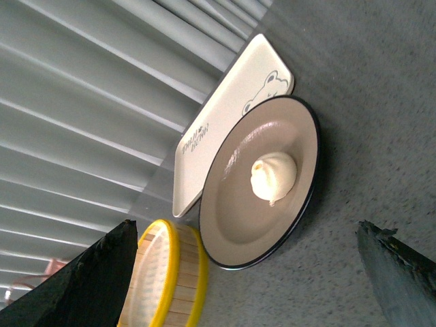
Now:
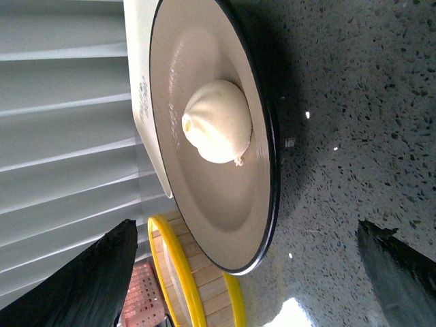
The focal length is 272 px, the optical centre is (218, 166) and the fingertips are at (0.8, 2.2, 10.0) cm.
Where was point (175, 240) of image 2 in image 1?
[177, 243]
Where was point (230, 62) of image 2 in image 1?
[298, 149]
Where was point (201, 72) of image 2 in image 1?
[271, 145]
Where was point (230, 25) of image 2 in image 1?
[314, 131]
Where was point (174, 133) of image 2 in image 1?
[225, 170]
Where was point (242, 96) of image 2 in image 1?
[295, 168]
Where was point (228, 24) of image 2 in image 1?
[313, 131]
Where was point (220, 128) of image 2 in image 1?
[278, 177]
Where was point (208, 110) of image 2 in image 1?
[277, 165]
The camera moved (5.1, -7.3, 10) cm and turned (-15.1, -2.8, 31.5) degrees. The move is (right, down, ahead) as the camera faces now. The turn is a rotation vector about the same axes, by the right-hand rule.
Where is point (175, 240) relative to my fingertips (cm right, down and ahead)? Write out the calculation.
Same point in image 1: (177, 243)
Lens distortion: small
With the camera's turn undone = (177, 243) rotated by (15.1, 2.8, -31.5) degrees = (217, 179)
Shift in y = 179 − 240 = -61 px
Pixels from centre = 179 − 166 = 13 px
Depth = (focal length × move down − pixels from centre × move ahead) ÷ shift = (272 × (-7.3) − 13 × 10) ÷ (-61) = (-1985.6 − 130) ÷ (-61) = -2115.6 ÷ (-61) = 34.7 cm
Right of the camera = (x − centre x) × depth ÷ focal length = (175 − 218) × 34.7 ÷ 272 = -5.5 cm
Down from the camera = (y − centre y) × depth ÷ focal length = (240 − 166) × 34.7 ÷ 272 = 9.4 cm
From the fingertips = (right, down, depth) − fingertips = (-5.5, 9.4, 34.7) − (0.8, 2.2, 10.0) = (-6.3, 7.2, 24.7) cm
Between the fingers? no
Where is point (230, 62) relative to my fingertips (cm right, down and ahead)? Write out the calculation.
Same point in image 1: (298, 149)
Lens distortion: small
With the camera's turn undone = (298, 149) rotated by (15.1, 2.8, -31.5) degrees = (275, 29)
Shift in x = 275 − 230 = 45 px
Pixels from centre = 275 − 218 = 57 px
Depth = (focal length × move right − pixels from centre × move ahead) ÷ shift = (272 × 5.1 − 57 × 10) ÷ 45 = (1387.2 − 570) ÷ 45 = 817.2 ÷ 45 = 18.2 cm
Right of the camera = (x − centre x) × depth ÷ focal length = (230 − 218) × 18.2 ÷ 272 = 0.8 cm
Down from the camera = (y − centre y) × depth ÷ focal length = (62 − 166) × 18.2 ÷ 272 = -7.0 cm
From the fingertips = (right, down, depth) − fingertips = (0.8, -7.0, 18.2) − (0.8, 2.2, 10.0) = (0.0, -9.2, 8.2) cm
Between the fingers? no
